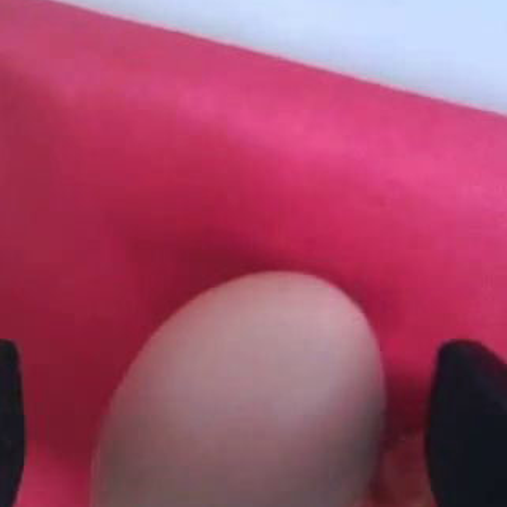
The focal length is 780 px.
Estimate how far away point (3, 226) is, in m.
0.144
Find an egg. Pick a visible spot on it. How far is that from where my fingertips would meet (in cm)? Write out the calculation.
Where the fingertips would meet: pixel (233, 400), depth ~ 12.0 cm
Egg: pixel (240, 426), depth ~ 10.5 cm
Forward = object depth - fingertip depth = 10.5 - 12.0 = -1.5 cm
Right of the fingertips ~ 0.1 cm
Down from the fingertips ~ -0.1 cm
Straight-line distance = sqrt(forward**2 + right**2 + down**2) = sqrt((-1.5)**2 + 0.1**2 + (-0.1)**2) = 1.5 cm
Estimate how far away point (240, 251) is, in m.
0.136
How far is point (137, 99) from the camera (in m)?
0.134
